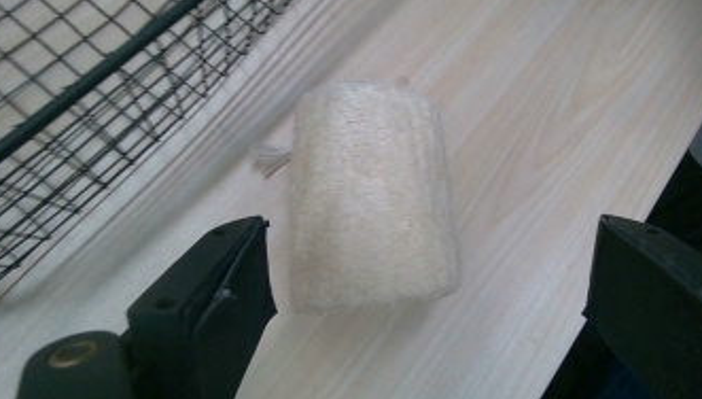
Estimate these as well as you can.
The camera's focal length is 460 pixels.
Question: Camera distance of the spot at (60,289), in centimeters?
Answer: 17.8

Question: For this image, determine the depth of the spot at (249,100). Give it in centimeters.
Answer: 20.6

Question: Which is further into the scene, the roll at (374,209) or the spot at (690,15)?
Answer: spot at (690,15)

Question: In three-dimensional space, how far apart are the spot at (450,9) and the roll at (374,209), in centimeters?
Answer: 14.4

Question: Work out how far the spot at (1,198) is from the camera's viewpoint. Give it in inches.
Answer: 7.0

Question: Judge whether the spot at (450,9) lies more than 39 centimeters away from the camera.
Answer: no

